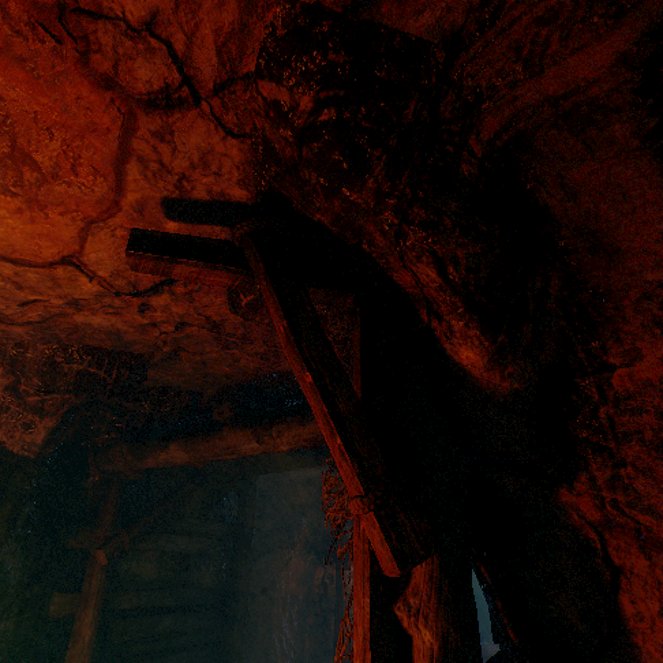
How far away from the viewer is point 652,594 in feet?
5.48

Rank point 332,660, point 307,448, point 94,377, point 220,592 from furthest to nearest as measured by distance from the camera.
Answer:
point 332,660 → point 220,592 → point 94,377 → point 307,448

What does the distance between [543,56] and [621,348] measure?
4.07 ft

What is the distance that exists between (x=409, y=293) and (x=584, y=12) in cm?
122

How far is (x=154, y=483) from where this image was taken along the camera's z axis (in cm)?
632

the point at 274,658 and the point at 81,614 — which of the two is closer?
the point at 81,614

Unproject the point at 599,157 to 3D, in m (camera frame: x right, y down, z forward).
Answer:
(1.10, -0.70, 1.84)

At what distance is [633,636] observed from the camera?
65.8 inches

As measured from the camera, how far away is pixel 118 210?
2613mm

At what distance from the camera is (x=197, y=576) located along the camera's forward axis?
259 inches

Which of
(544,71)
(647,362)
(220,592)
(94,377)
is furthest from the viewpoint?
(220,592)

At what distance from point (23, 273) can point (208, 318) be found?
1.30m

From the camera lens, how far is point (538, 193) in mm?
2111

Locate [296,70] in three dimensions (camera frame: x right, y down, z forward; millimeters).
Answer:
(-139, -1039, 1848)

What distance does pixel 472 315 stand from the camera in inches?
80.6

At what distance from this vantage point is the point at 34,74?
1920mm

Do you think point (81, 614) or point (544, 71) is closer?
point (544, 71)

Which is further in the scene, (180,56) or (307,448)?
(307,448)

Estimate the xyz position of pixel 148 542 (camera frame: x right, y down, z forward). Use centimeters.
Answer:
(-249, 289, 573)

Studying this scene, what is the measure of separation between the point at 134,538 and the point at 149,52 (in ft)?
17.2

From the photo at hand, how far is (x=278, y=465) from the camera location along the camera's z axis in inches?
277

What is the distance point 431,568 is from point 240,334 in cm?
267

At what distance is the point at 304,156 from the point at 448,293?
0.92 meters
